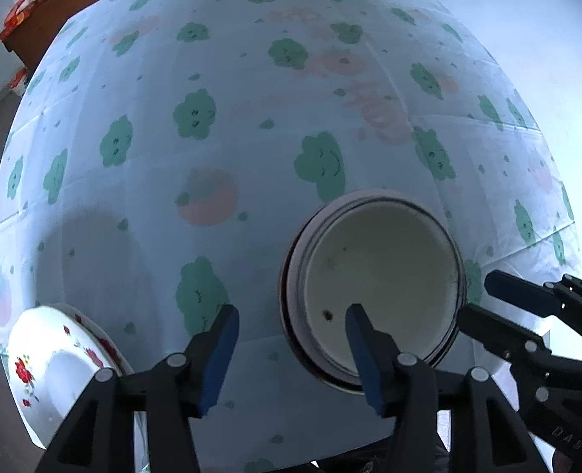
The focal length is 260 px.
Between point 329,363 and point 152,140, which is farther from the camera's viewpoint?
point 152,140

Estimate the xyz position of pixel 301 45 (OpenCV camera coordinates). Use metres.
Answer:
(0.013, -0.236, 0.252)

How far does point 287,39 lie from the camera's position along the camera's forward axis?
10.03 inches

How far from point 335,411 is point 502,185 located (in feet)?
1.041

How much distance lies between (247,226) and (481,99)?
39.0 centimetres

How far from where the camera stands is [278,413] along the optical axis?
172 millimetres

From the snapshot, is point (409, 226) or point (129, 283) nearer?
point (409, 226)

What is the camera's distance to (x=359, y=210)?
14.8 cm

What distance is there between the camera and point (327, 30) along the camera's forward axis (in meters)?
0.264

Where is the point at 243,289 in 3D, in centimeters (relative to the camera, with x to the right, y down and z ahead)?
(-3.7, 4.1, 19.3)

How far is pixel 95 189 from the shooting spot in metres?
0.200

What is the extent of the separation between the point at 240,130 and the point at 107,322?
0.700ft

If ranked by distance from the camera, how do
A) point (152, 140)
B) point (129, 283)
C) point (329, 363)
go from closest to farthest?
point (329, 363)
point (129, 283)
point (152, 140)

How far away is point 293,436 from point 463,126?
15.13 inches

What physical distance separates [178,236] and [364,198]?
0.479 ft

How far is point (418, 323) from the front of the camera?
0.497ft

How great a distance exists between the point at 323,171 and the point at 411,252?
10.3 cm

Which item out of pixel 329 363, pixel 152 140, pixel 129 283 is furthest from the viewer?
pixel 152 140

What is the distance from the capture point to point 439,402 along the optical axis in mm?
61

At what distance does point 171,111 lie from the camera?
0.728ft

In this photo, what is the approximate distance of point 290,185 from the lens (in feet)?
0.699

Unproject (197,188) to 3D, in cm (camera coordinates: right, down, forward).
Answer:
(-8.0, -4.1, 20.7)

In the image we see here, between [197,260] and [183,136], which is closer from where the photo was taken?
[197,260]
